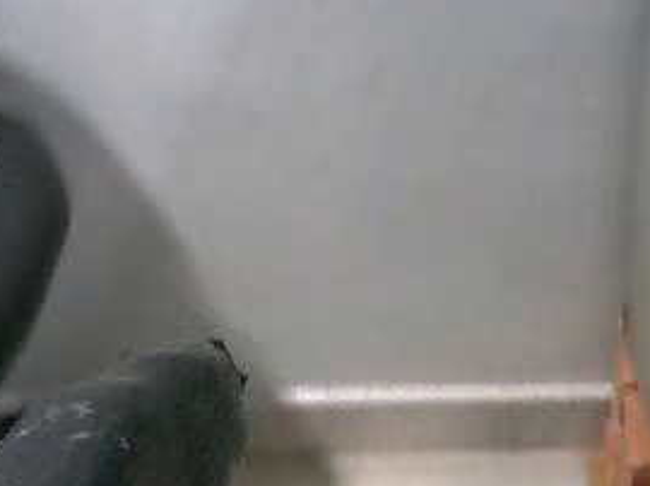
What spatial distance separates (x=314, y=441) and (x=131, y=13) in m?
0.489

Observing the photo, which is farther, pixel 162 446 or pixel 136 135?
pixel 136 135

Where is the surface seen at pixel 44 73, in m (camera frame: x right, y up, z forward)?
(-0.232, 0.140, 0.895)

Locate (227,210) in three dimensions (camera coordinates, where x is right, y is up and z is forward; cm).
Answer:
(-8.8, 2.8, 94.5)

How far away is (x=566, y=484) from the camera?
102.3cm

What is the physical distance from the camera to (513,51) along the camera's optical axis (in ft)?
2.731

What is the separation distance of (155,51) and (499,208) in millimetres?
327

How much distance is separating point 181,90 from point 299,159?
0.377 feet

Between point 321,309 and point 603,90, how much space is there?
35.3 cm

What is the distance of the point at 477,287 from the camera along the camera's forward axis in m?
0.962

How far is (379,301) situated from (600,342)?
0.234 meters

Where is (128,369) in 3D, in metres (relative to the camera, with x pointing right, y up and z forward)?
(-0.018, -0.012, 0.093)

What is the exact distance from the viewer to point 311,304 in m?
0.996

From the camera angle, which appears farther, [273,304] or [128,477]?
[273,304]

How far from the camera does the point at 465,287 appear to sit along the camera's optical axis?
0.964 meters

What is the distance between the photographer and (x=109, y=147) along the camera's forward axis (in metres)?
0.926

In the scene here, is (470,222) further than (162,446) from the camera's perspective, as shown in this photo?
Yes

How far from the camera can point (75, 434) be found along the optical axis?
7.5 centimetres

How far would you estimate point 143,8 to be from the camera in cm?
85.4

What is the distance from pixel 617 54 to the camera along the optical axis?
32.22 inches

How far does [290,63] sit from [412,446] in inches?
17.75
